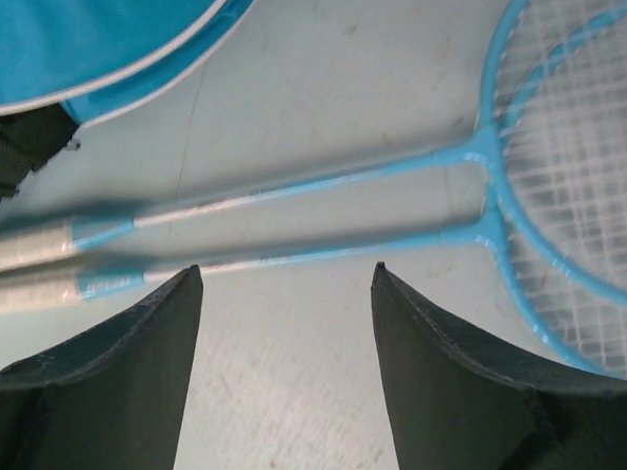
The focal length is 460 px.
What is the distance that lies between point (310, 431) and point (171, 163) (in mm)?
189

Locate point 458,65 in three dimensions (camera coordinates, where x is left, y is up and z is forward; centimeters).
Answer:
(-7.3, 8.6, 23.2)

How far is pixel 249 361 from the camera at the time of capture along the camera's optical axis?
287 mm

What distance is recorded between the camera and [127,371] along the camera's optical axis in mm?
81

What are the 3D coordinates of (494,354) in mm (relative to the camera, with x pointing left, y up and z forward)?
(-33, -22, 86)

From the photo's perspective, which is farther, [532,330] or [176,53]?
[532,330]

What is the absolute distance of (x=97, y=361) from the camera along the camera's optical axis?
0.076m

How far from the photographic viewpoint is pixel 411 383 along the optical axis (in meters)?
0.105

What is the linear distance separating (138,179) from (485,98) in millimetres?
215

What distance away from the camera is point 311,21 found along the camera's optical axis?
0.827 ft

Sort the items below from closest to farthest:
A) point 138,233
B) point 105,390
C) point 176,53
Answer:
point 105,390
point 176,53
point 138,233

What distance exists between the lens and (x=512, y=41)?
0.222 meters

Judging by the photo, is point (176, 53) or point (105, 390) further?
point (176, 53)

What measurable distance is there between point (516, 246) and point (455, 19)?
0.118 m

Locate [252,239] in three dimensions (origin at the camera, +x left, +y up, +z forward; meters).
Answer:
(0.038, -0.003, 0.277)

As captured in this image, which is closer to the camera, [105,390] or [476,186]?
[105,390]

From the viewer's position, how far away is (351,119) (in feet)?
0.825

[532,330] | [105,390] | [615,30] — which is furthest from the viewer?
[532,330]

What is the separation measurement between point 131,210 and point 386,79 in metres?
0.183

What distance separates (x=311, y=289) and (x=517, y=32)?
0.557 feet

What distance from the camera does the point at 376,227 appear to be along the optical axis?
25.4 cm

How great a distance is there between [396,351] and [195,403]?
0.744ft

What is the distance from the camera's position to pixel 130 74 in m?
0.174
